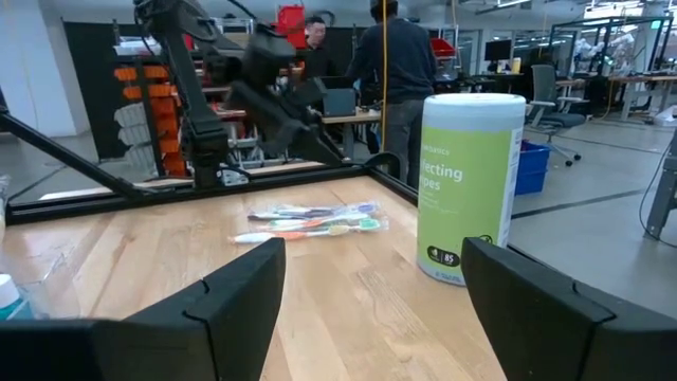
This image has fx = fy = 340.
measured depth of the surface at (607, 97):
4.94 m.
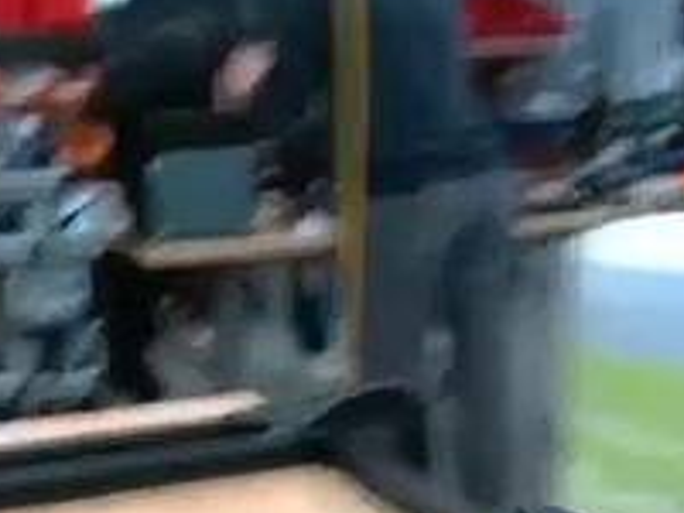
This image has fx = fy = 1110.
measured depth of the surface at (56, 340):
2.31 m.
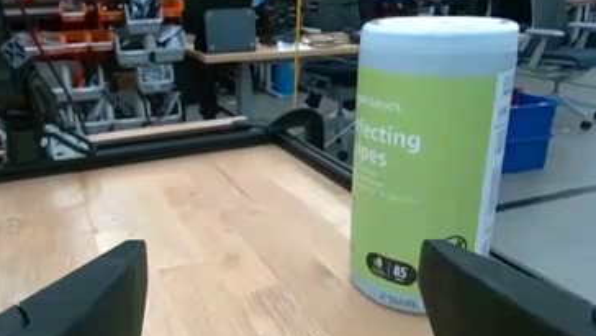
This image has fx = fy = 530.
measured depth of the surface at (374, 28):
0.38 m.
